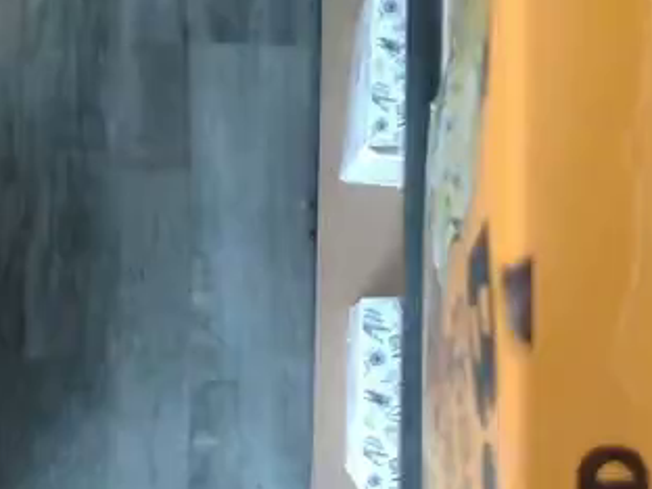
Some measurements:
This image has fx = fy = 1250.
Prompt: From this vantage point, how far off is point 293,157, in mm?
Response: 995 mm

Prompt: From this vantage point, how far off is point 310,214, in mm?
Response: 992 mm

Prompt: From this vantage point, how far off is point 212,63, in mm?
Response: 997 mm

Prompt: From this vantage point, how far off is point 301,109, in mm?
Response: 998 mm

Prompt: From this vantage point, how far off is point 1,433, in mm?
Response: 968 mm

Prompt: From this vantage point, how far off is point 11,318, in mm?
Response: 976 mm

